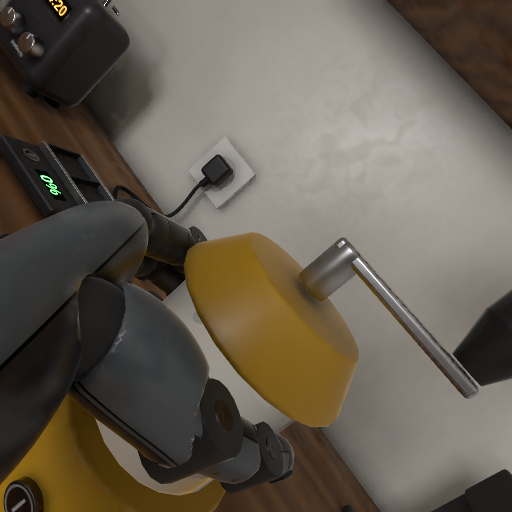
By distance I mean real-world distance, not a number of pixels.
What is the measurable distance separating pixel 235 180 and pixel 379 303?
28.7cm

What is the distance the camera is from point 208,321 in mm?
120

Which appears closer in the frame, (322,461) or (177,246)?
(177,246)

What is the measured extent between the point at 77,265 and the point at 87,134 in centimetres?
56.6

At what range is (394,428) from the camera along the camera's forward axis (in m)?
0.516

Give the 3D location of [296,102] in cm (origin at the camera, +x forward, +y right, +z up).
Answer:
(54.8, 6.2, 23.6)

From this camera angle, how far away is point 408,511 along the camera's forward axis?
512mm

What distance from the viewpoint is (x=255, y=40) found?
0.564 metres

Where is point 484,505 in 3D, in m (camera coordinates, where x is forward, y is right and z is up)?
(0.340, 0.218, -0.238)

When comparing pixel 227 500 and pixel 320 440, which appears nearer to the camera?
pixel 227 500

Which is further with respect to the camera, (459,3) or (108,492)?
(459,3)

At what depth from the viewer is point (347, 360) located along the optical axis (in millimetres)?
133

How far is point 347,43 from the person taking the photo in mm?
527

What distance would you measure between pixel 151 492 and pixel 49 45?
52.5 centimetres

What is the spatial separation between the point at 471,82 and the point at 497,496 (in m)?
0.481

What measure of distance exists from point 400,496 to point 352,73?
61.9 cm

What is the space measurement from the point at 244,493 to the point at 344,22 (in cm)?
61.0

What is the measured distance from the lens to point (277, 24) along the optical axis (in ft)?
1.818

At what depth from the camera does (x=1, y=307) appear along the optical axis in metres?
0.061

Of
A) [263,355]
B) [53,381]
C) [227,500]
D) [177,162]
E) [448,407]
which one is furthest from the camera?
[177,162]

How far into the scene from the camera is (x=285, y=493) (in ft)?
1.185

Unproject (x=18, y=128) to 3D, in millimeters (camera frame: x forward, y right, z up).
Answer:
(410, -273, 146)

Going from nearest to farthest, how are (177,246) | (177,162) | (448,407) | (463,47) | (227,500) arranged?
(177,246), (227,500), (463,47), (448,407), (177,162)
